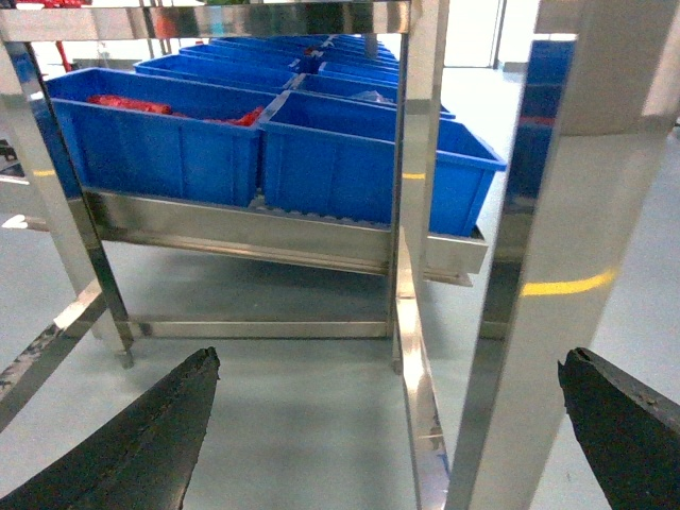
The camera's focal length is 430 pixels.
What's nearer the camera in this picture, the point at [408, 368] or the point at [99, 474]?
Answer:
The point at [99, 474]
The point at [373, 458] is how far from the camera? Round it. Don't use digits.
Answer:
Seventy-one centimetres
Tell me the distance from the viewpoint to the point at [402, 108]. Round it. Don't use digits.
Answer:
Sixty-five centimetres
Which one's nearer, the point at [335, 87] or the point at [287, 162]?
Answer:
The point at [287, 162]
Estimate how far from the lens the point at [298, 145] is. Round it. Don't use digits.
Answer:
Eighty centimetres
